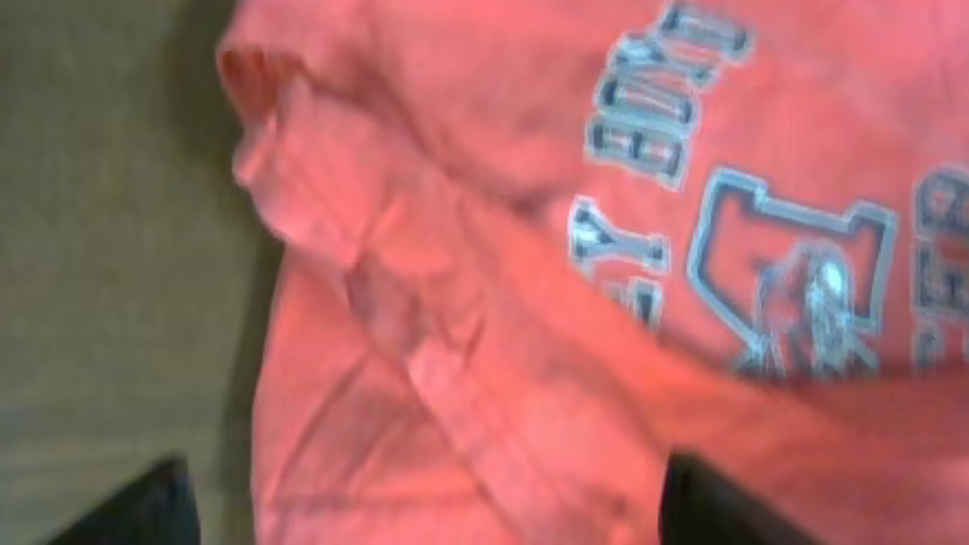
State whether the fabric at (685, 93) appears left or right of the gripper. right
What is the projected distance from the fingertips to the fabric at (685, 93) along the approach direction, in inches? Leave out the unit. 8.6
